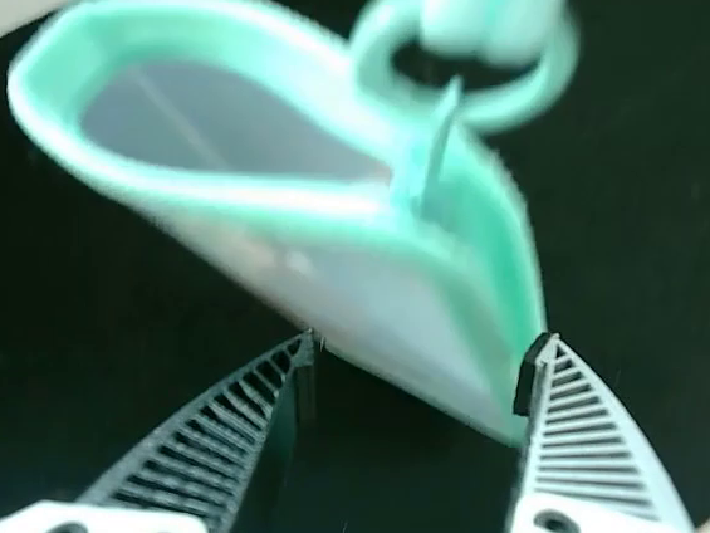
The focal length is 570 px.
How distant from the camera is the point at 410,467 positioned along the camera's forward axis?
300mm

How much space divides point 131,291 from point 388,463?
183mm

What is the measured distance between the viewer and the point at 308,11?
41.4cm

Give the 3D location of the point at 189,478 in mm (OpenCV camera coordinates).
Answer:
(-26, 34, 91)

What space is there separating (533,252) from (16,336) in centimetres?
31.1

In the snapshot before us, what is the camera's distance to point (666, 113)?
0.365m

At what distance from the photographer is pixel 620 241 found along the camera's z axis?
0.336 metres

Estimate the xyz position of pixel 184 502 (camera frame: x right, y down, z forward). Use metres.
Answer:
(-0.026, 0.036, 0.087)

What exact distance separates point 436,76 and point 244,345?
221 mm

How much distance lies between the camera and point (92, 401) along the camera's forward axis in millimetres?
324

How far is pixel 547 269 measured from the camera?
1.092ft

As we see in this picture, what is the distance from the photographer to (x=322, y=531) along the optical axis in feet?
0.954

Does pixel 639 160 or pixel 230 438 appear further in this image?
pixel 639 160

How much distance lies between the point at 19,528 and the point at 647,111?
39.7 centimetres

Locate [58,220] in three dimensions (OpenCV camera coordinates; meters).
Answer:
(-0.189, -0.029, 0.369)

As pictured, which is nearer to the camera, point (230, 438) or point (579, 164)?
point (230, 438)

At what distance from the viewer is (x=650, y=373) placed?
1.008ft

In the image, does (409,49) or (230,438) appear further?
(409,49)

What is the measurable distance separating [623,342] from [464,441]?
0.347ft

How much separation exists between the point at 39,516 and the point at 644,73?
41.4 cm

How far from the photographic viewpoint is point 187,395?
1.052 ft
